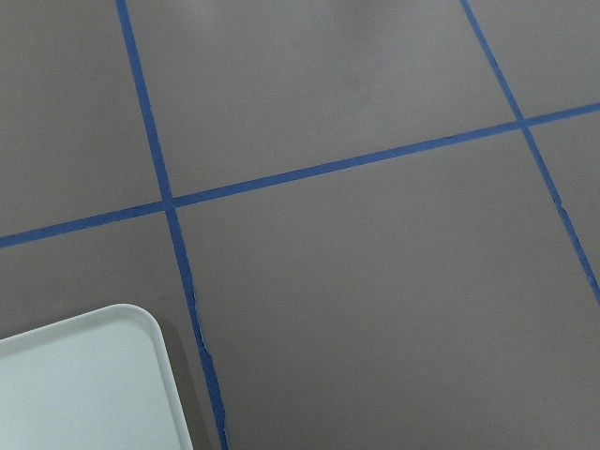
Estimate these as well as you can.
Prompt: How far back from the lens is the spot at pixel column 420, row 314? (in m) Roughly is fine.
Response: Roughly 0.42 m

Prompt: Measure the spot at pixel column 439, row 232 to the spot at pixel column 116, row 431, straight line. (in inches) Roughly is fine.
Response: Roughly 14 in

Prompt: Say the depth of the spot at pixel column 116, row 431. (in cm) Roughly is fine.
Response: Roughly 35 cm

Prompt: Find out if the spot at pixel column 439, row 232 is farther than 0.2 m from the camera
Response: Yes

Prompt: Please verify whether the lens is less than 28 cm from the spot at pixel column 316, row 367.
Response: No

